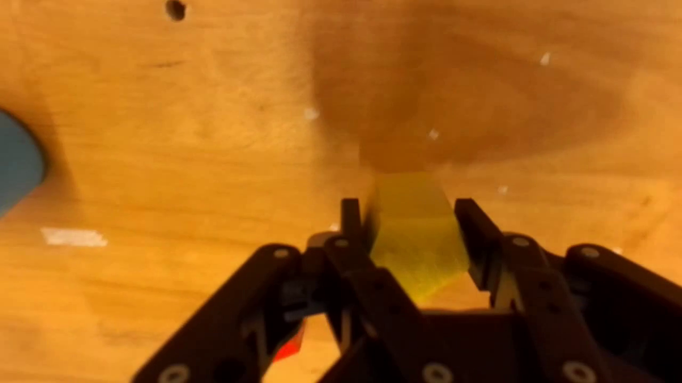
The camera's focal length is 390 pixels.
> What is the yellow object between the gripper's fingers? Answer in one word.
Block
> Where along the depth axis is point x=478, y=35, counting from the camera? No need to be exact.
~17 cm
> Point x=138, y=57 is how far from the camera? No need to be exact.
~19 cm
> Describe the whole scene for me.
A dark gripper with visible screws reaches in from the bottom and has a yellow block between its fingers, above a wooden surface. Part of a rounded blue-grey object shows at the left edge, and a bit of something red is visible behind the gripper. The wood has a dark hole, some pale marks and a shadow across it.
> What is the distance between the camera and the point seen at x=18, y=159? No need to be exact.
~20 cm
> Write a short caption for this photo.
Gripper holding a yellow block
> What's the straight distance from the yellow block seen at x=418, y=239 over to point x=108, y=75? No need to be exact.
~17 cm
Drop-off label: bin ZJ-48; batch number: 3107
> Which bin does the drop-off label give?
The drop-off label gives bin ZJ-48.
